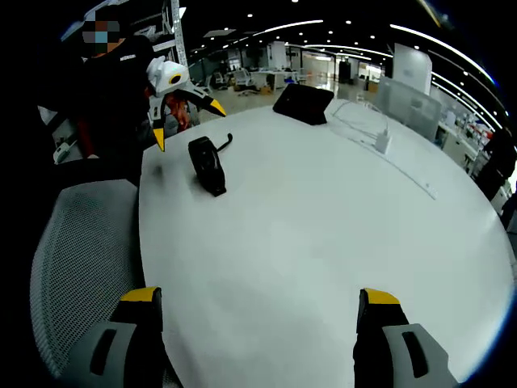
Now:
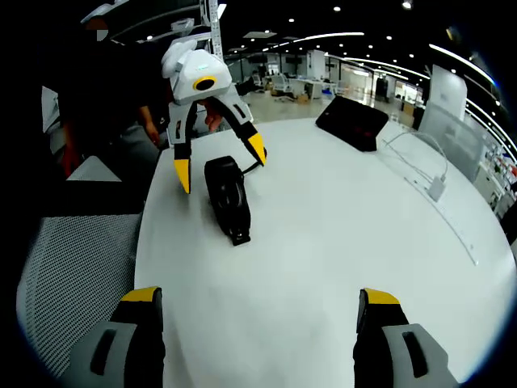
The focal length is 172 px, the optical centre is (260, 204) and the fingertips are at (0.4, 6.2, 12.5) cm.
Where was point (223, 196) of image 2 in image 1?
[204, 160]
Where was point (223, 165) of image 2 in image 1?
[200, 141]
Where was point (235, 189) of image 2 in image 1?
[212, 155]
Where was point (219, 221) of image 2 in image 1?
[202, 181]
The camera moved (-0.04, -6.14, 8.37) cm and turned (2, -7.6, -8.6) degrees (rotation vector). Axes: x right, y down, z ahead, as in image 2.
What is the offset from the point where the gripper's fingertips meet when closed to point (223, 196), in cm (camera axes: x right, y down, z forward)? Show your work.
In image 1: (204, 160)
Lens distortion: too large to triangulate
Estimated depth ~ 20.7 cm
Right of the camera ~ -4.6 cm
Down from the camera ~ -1.1 cm
Offset = (right, down, depth) - fingertips = (-4.6, -1.1, 20.7) - (0.4, 6.2, 12.5) = (-5.0, -7.3, 8.2) cm
Would the fingertips close on that exact spot? no
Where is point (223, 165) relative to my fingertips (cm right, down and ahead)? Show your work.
In image 1: (200, 141)
Lens distortion: too large to triangulate
Estimated depth ~ 20.6 cm
Right of the camera ~ -4.7 cm
Down from the camera ~ -4.9 cm
Offset = (right, down, depth) - fingertips = (-4.7, -4.9, 20.6) - (0.4, 6.2, 12.5) = (-5.1, -11.1, 8.1) cm
Would the fingertips close on that exact spot? no
